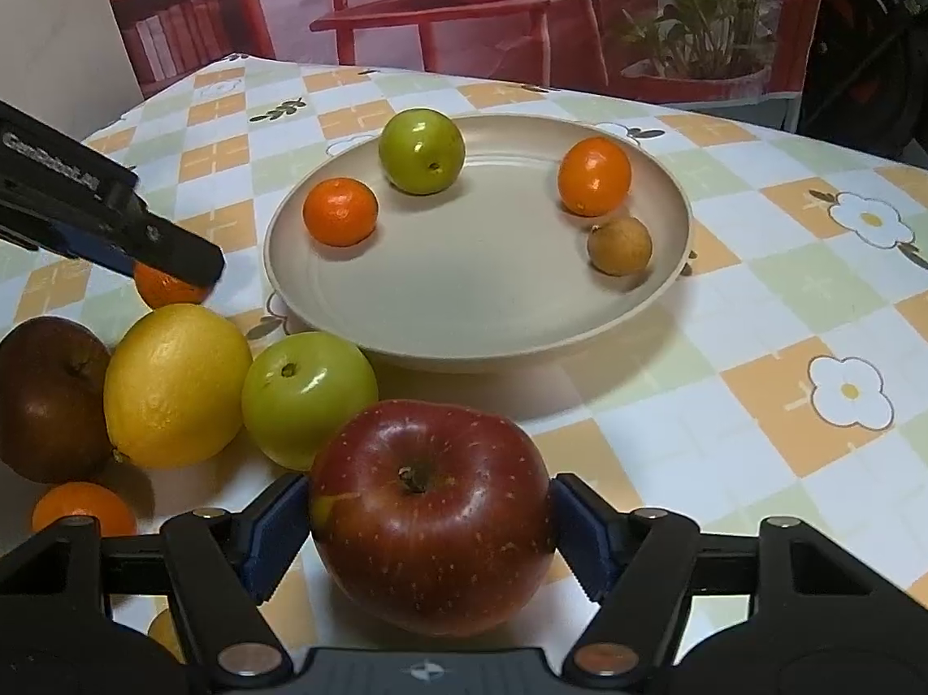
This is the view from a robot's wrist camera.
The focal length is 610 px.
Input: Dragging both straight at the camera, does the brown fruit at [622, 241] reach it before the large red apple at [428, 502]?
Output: no
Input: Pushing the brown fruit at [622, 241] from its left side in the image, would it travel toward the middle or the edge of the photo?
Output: the edge
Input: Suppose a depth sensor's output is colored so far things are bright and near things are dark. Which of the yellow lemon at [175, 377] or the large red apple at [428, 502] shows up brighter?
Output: the yellow lemon
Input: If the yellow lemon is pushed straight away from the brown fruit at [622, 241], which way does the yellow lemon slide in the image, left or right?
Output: left
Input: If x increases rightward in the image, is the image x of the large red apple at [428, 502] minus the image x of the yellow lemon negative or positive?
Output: positive
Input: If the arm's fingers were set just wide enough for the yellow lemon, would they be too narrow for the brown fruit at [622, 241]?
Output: no
